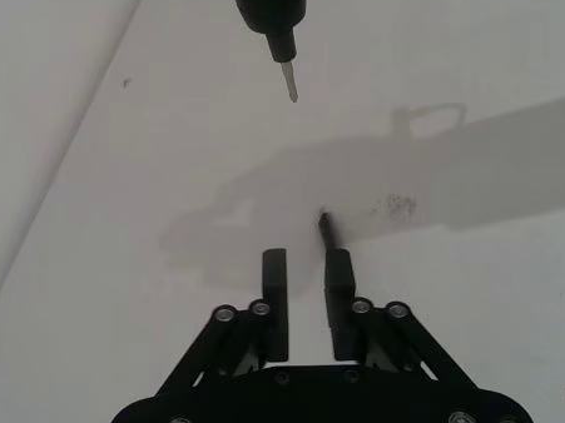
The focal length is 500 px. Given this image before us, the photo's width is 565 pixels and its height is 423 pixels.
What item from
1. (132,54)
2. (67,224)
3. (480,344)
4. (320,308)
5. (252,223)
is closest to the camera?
(480,344)

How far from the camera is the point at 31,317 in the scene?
345mm

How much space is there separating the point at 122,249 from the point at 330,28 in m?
0.230

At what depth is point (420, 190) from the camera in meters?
0.283

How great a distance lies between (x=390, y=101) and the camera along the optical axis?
0.324 meters

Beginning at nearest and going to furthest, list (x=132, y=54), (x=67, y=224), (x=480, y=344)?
(x=480, y=344)
(x=67, y=224)
(x=132, y=54)

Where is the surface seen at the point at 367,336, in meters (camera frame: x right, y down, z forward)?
(0.025, 0.036, 0.143)

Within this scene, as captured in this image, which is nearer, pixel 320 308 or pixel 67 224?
pixel 320 308

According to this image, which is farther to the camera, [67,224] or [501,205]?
[67,224]

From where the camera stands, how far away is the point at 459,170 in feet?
0.924

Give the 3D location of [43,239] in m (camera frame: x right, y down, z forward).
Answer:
(-0.184, 0.022, 0.380)

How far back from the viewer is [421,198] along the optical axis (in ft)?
0.919

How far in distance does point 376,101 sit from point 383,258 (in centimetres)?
11.6

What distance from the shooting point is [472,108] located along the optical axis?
30.1 cm

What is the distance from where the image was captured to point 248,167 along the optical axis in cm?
33.7

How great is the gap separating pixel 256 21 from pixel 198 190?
183 millimetres

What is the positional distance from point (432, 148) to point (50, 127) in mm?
348

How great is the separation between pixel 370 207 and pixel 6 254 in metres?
0.300

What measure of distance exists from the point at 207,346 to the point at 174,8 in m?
0.423

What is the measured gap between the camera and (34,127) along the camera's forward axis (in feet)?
1.445

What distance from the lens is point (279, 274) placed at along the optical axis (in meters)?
0.157

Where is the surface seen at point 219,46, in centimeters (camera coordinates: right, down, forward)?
(-5.3, -14.1, 42.0)

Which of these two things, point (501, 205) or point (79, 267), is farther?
point (79, 267)
